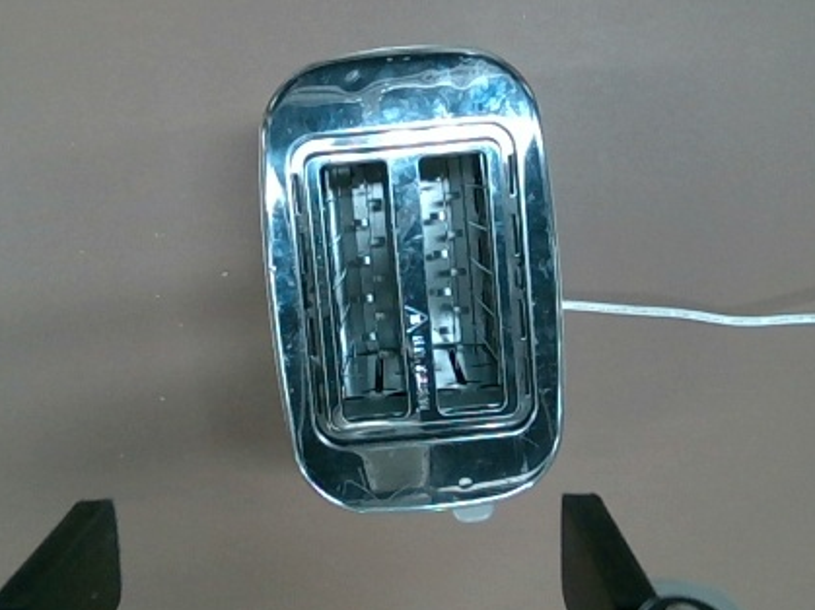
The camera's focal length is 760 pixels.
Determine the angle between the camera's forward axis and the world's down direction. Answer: 9°
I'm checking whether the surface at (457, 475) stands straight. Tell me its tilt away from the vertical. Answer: 88°
